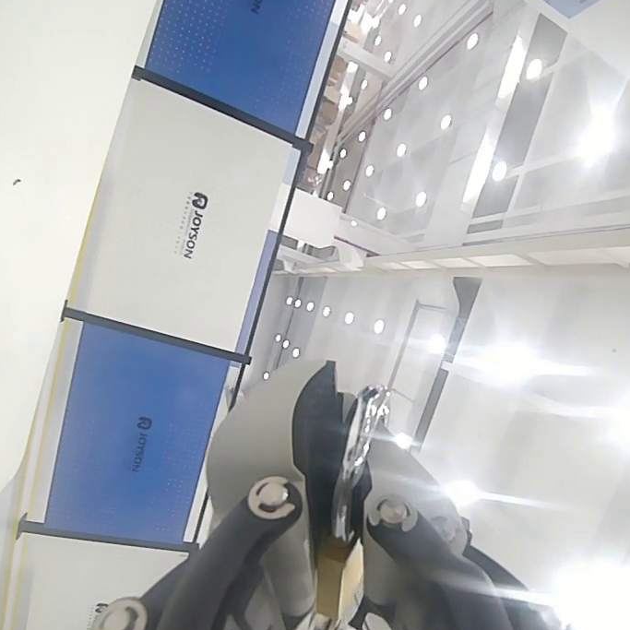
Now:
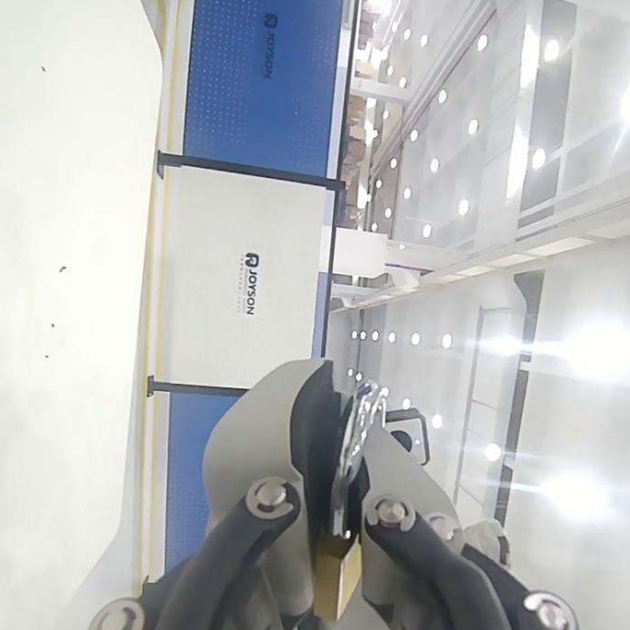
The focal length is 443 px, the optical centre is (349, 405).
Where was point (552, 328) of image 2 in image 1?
[478, 335]
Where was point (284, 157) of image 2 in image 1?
[255, 101]
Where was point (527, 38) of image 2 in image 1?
[514, 50]
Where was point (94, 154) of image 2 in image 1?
[74, 60]
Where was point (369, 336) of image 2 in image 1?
[304, 305]
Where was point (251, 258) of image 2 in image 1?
[199, 199]
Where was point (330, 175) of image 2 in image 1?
[299, 133]
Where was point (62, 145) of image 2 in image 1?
[44, 44]
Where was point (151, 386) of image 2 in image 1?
[64, 312]
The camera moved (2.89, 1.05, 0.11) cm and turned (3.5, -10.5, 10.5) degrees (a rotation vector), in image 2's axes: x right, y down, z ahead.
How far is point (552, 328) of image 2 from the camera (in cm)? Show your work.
Match in image 1: (478, 335)
Lens distortion: small
Without the rotation = (478, 335) rotated by (-3.5, 10.5, -10.5) degrees = (556, 327)
Shift in x = 556 - 552 = 4 px, too small to triangulate
Depth ≈ 520.9 cm
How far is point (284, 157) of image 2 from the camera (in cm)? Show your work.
Match in image 1: (255, 101)
Lens distortion: too large to triangulate
Depth ≈ 279.2 cm
